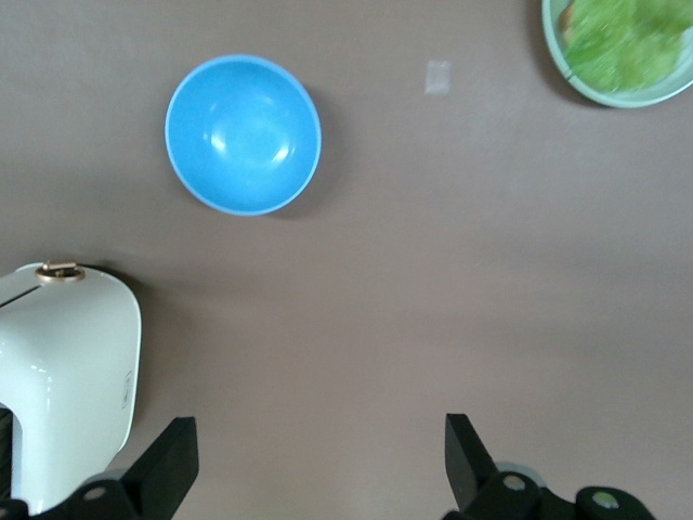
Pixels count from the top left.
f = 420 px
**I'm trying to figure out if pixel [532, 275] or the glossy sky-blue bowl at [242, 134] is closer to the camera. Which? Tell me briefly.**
The glossy sky-blue bowl at [242, 134] is in front.

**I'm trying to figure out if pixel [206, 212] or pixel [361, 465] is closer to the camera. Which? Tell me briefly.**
Pixel [206, 212] is in front.

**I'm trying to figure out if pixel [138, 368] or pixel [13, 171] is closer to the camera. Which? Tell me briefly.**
Pixel [13, 171] is in front.

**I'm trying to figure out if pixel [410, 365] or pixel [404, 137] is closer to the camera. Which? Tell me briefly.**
Pixel [404, 137] is in front.

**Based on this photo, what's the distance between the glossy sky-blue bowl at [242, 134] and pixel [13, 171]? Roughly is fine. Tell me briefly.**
Somewhere around 0.23 m.

